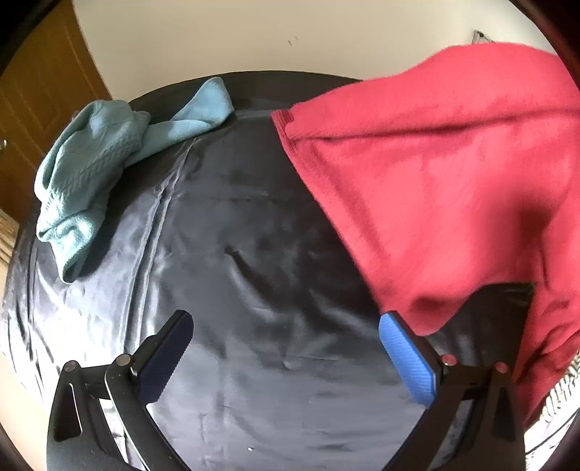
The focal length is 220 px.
<question>Based on this photo, what's the distance between the point at (128, 209) and the point at (194, 115) in millimeters? Leave out the unit.</question>
<answer>184</answer>
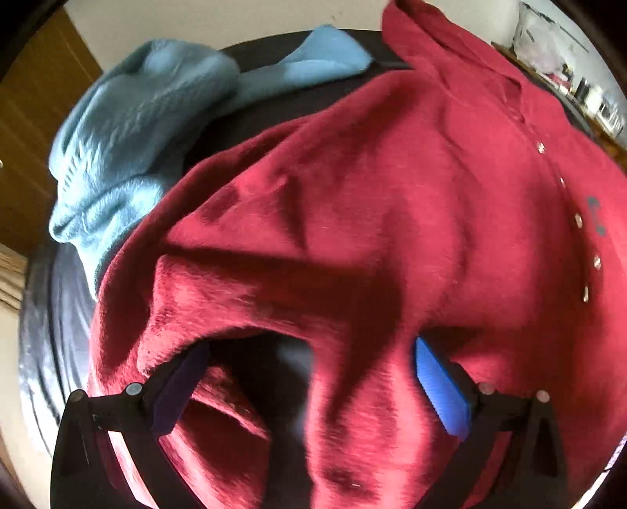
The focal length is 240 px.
<question>Based on this photo, what's the distance between the point at (260, 399) and the point at (200, 235) in millimeters? Leave out the unit.</question>
<answer>89</answer>
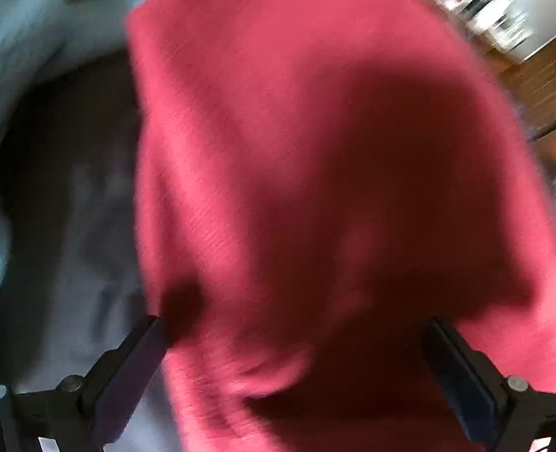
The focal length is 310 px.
<question>Based on this photo, what's the distance between the point at (355, 186) and the point at (118, 16) in millimeters? Leave out the unit.</question>
<answer>220</answer>
